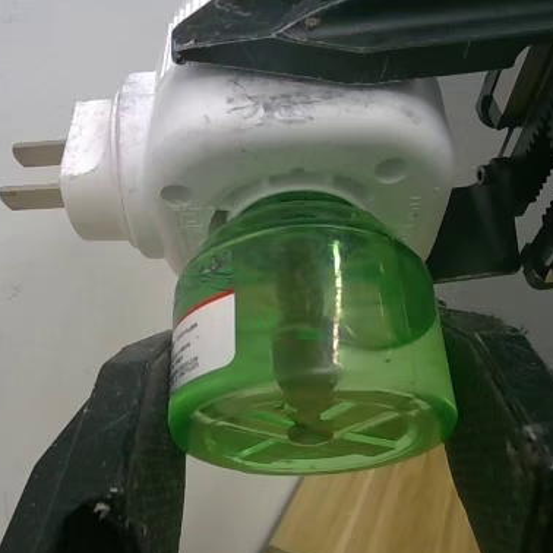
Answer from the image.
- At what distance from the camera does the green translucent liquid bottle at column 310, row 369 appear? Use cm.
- Around 7.1 cm
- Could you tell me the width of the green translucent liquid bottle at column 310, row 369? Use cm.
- Around 3.7 cm
